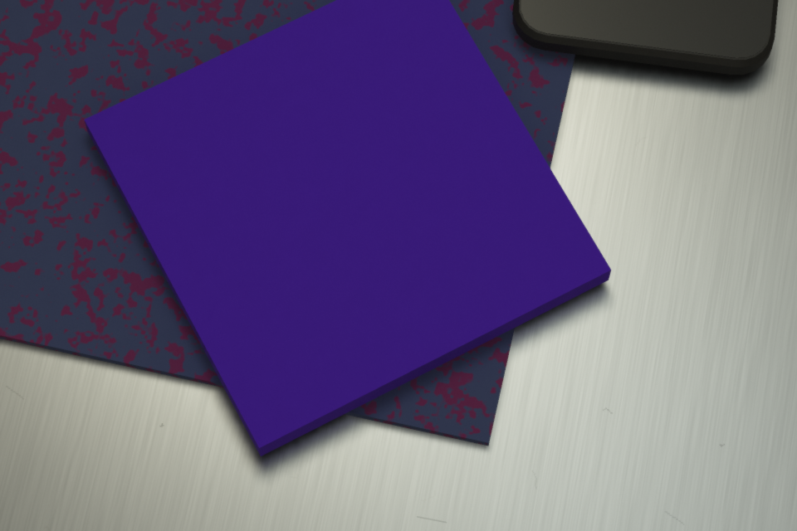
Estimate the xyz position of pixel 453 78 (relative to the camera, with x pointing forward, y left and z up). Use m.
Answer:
(0.656, -0.015, 0.051)

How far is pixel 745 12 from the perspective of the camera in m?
0.663

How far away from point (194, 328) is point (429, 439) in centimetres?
6.8

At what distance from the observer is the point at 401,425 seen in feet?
2.070

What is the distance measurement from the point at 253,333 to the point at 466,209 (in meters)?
0.066

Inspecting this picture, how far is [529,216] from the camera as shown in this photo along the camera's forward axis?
0.642 metres

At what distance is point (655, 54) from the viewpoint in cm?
66.0

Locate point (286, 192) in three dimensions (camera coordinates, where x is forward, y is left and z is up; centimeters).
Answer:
(64.4, 3.0, 2.0)

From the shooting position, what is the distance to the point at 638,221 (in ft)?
2.143

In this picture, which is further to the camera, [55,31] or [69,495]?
[55,31]

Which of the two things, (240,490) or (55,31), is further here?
(55,31)

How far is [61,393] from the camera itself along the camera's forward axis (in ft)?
2.082

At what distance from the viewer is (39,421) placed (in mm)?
632

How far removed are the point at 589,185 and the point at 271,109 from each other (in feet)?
0.292

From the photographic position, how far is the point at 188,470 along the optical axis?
24.71 inches

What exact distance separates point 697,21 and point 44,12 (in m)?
0.182

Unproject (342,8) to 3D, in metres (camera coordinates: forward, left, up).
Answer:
(0.663, 0.015, 0.071)

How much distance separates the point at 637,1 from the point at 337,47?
0.084 meters

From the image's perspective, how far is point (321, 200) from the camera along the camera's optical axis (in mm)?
643
